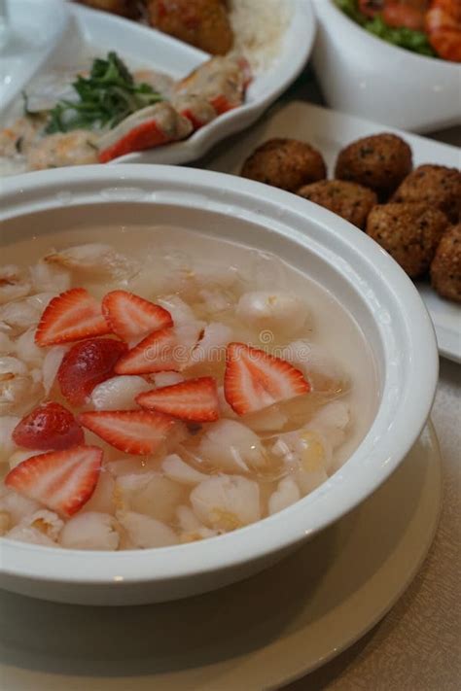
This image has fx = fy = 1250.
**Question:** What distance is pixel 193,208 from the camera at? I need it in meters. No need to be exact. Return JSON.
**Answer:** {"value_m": 0.50}

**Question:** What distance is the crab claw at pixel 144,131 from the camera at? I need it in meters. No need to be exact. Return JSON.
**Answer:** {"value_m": 0.62}

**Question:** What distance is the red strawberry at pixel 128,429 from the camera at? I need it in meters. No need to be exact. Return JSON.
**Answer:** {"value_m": 0.44}

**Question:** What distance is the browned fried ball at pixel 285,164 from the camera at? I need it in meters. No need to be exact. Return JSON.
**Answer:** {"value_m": 0.63}

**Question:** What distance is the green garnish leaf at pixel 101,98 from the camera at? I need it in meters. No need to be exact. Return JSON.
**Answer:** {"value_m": 0.70}

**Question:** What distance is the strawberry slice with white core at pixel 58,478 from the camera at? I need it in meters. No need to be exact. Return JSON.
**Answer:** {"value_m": 0.43}

